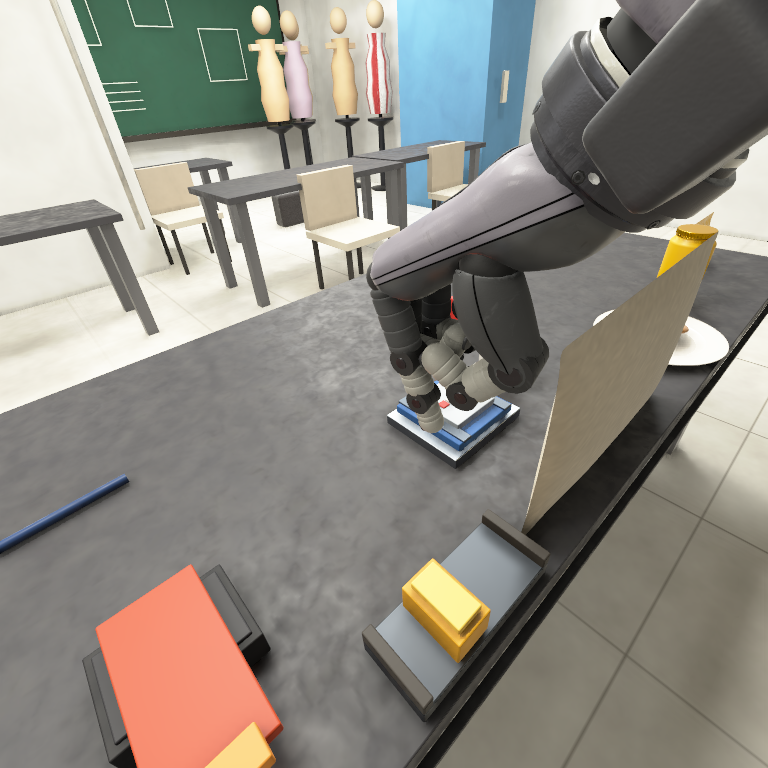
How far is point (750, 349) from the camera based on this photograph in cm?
218.7

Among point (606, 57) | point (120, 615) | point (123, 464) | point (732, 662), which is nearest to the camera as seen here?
point (606, 57)

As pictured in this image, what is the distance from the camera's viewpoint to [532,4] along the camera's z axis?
152.20 inches

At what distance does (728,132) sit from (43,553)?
0.778 m

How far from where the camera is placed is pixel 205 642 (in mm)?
398

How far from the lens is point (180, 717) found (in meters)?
0.351

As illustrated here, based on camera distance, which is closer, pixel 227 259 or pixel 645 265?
pixel 645 265

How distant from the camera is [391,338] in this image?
21.0cm

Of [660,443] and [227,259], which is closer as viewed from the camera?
[660,443]

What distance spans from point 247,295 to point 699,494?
2.971 m

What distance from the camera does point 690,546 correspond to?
4.304ft

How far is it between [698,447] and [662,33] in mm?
1994

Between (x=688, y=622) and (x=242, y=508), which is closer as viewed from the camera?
(x=242, y=508)

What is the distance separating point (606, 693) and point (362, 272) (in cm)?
299.7

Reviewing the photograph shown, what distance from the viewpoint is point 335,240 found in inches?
106.74

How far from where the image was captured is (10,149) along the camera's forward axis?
2.797m

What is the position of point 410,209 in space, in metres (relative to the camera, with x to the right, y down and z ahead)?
(0.327, -2.153, 5.045)

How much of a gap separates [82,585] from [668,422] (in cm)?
92.0

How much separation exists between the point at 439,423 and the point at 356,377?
0.648m

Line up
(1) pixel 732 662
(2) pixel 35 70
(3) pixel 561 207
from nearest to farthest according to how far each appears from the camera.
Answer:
(3) pixel 561 207, (1) pixel 732 662, (2) pixel 35 70

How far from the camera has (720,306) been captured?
103.4 cm

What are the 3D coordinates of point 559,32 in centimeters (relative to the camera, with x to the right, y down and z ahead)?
(167.9, -336.3, 391.2)

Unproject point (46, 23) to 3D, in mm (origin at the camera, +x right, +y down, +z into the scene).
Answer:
(-2210, -2361, 2678)
